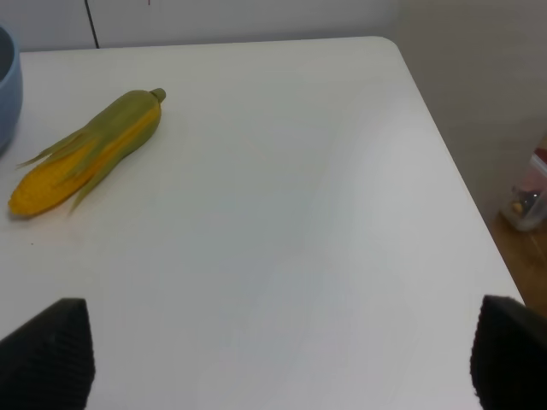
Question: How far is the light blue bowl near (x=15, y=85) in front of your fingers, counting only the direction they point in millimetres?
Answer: 382 mm.

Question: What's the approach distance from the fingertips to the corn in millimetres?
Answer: 366 mm.

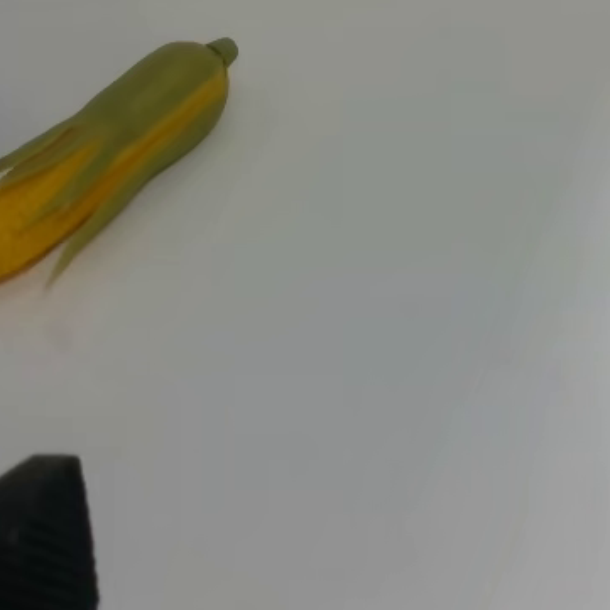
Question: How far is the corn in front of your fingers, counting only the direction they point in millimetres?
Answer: 367 mm.

